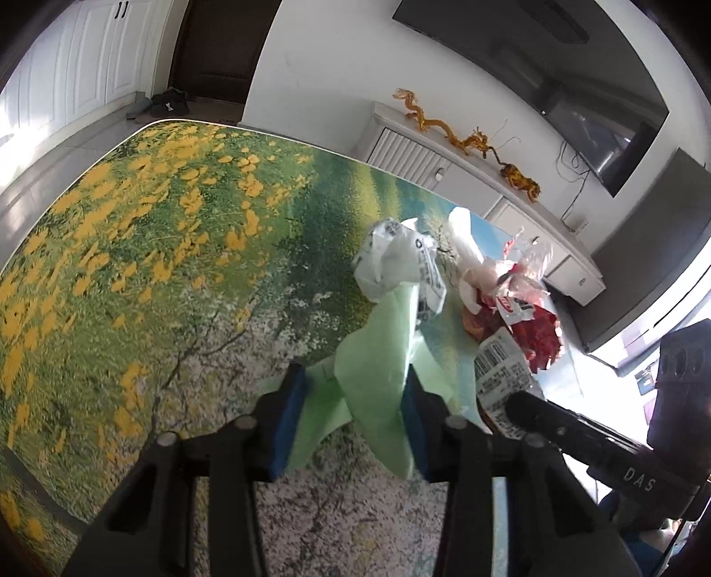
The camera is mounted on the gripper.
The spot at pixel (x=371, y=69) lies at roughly 0.853m from the camera.
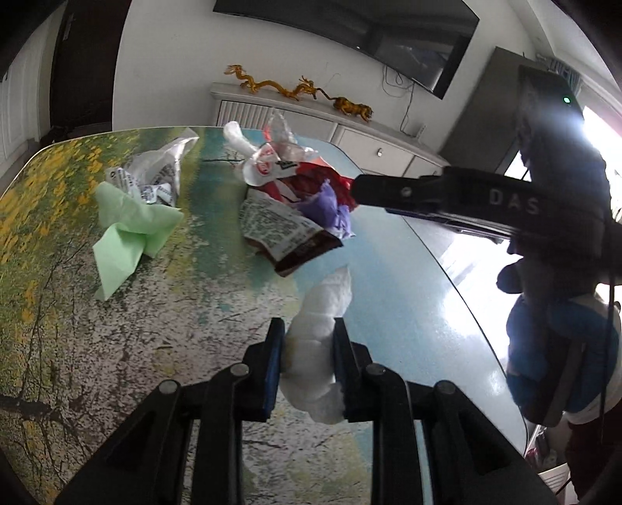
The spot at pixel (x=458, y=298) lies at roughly 0.237m from the camera.
